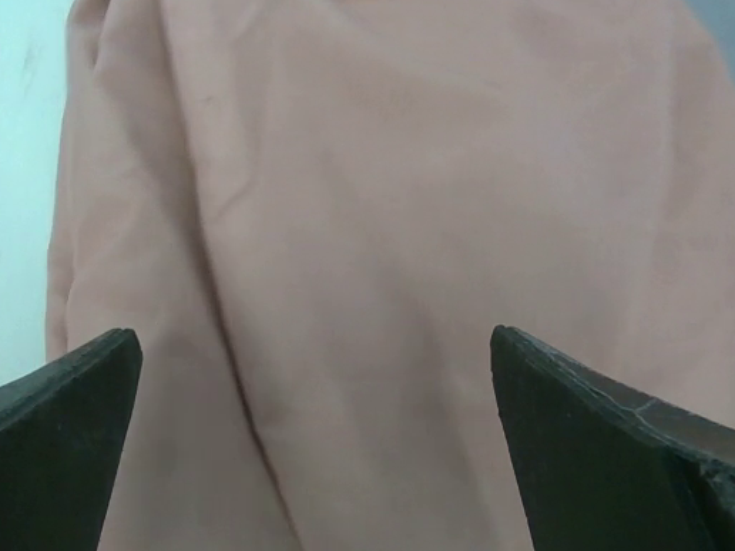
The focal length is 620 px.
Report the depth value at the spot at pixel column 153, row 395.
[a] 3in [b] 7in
b
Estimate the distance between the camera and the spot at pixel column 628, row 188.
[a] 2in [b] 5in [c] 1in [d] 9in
d
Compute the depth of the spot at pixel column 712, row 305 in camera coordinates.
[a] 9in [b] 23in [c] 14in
a
